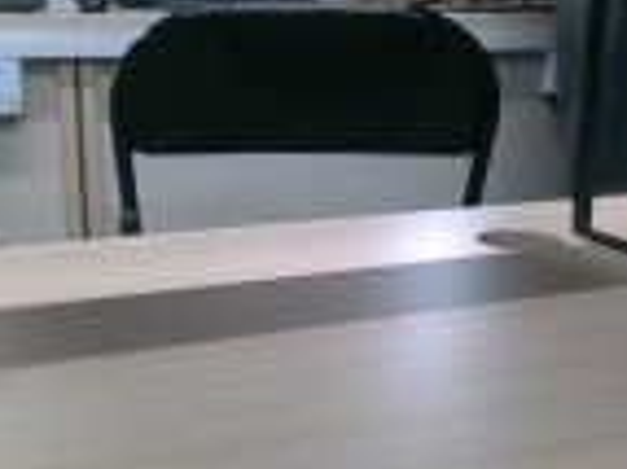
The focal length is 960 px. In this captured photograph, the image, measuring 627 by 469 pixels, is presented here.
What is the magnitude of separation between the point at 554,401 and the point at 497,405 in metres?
0.02

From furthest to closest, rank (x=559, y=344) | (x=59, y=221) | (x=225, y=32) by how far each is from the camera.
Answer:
(x=59, y=221), (x=225, y=32), (x=559, y=344)

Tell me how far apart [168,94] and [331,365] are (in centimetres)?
67.5

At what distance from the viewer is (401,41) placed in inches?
40.20

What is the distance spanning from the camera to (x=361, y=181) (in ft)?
5.33

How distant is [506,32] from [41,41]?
0.80 meters

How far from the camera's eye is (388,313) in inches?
17.30

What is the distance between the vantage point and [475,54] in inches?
40.98

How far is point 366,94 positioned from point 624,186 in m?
0.69

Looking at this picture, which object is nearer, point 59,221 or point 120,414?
point 120,414

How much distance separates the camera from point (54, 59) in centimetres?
154.1

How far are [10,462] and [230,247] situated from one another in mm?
276

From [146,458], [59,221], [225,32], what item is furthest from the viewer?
[59,221]

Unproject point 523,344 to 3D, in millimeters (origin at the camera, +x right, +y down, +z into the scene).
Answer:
(89, 47, 403)

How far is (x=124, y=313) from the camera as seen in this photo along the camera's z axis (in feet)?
1.49

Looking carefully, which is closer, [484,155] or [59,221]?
[484,155]

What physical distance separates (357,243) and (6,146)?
1.12 meters

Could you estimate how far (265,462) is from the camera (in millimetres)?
300

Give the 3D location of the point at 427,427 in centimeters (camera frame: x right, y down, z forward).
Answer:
(3.9, 6.6, 32.3)

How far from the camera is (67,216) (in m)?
1.60

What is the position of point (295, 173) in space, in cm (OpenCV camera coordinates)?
(-3.0, -9.8, 157.2)

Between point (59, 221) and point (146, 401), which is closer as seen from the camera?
point (146, 401)

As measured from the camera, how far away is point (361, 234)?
1.902 ft
